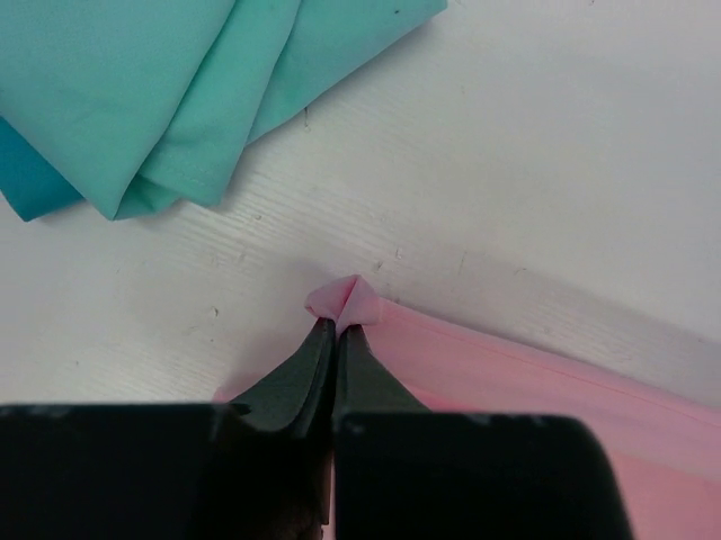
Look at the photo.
Of point (x=135, y=105) and point (x=625, y=376), which sits deeper in the scene?
point (x=625, y=376)
Depth reading at point (x=105, y=109)? [meters]
0.177
Camera-to-point (x=276, y=234) range? [meters]
0.235
What's the spatial distance between point (x=438, y=222) and point (x=625, y=376)? [meters]
0.149
State how much farther from the camera point (x=438, y=222) is than point (x=39, y=69). [meters]
0.075
What's the length of the vector from point (x=39, y=69) to point (x=105, y=109)? [meters]
0.028
